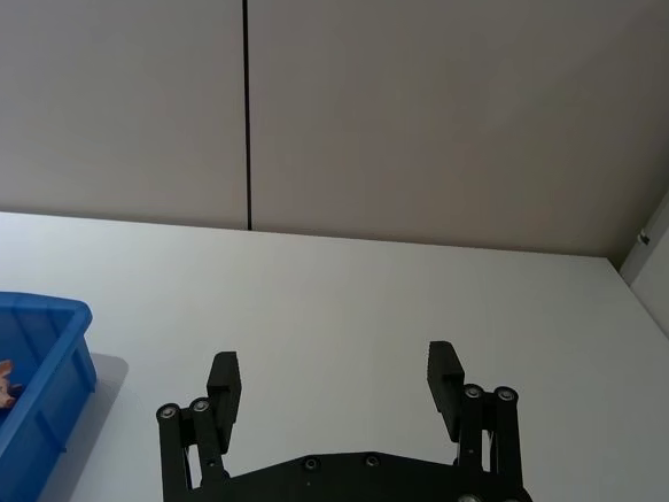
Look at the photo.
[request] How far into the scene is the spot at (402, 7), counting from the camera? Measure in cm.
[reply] Roughly 37 cm.
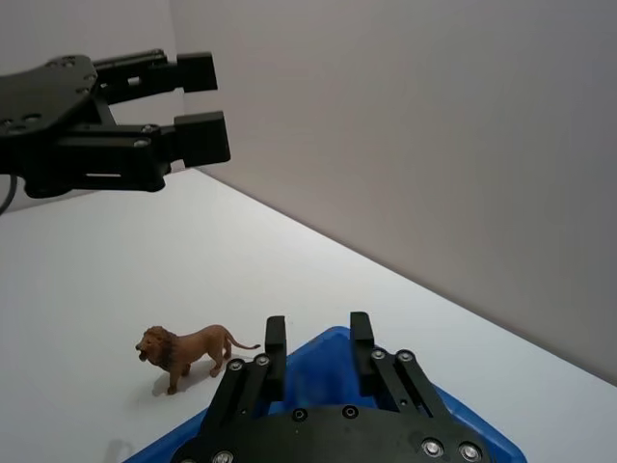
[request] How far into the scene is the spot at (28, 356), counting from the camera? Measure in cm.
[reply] Roughly 44 cm.
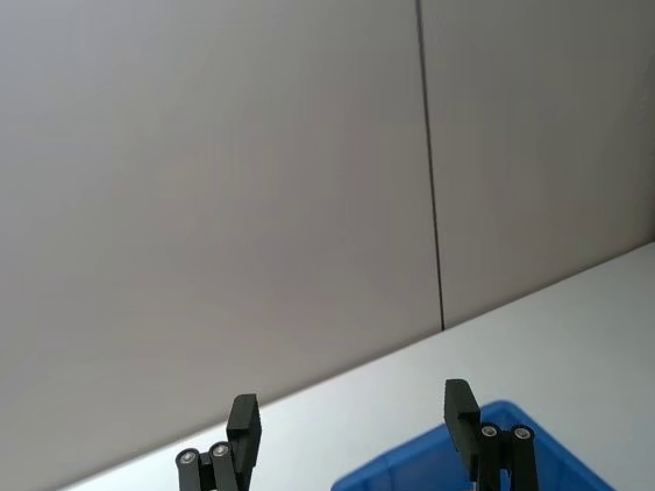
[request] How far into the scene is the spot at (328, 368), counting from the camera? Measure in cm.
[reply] Roughly 57 cm.
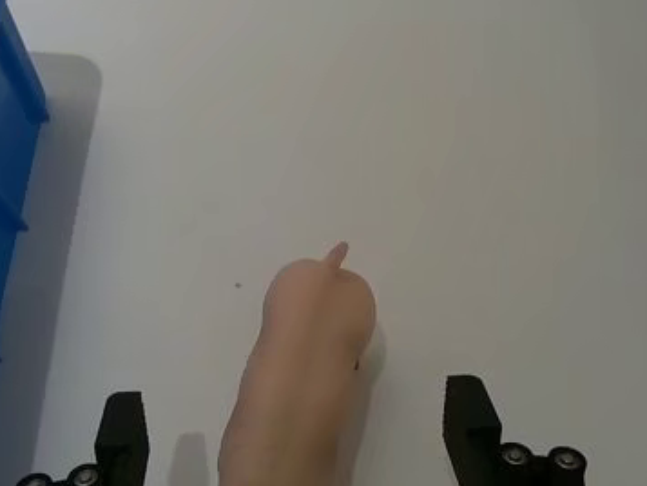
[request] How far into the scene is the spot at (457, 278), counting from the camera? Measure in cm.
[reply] Roughly 24 cm.
